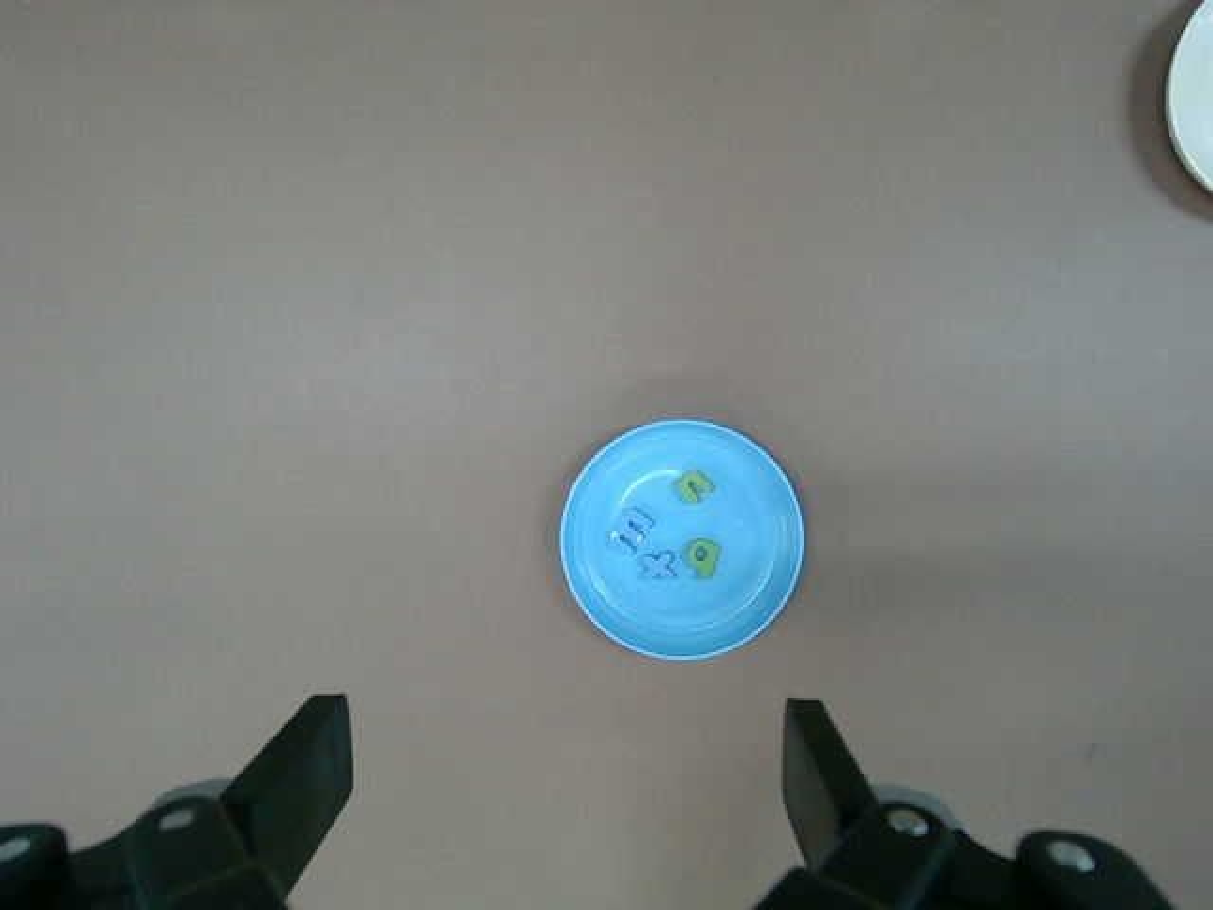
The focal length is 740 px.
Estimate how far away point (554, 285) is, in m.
0.618
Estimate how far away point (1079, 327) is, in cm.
60.7
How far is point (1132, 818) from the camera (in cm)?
63.4
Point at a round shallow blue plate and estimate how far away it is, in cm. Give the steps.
Position in the image: (685, 526)
Edge pixels: (561, 540), (804, 540)
Size in pixels = 804 - 561 = 243 px
True size ~ 19.9 cm
Depth = focal length * true size / size in pixels = 740 * 19.9 / 243 = 60.6 cm
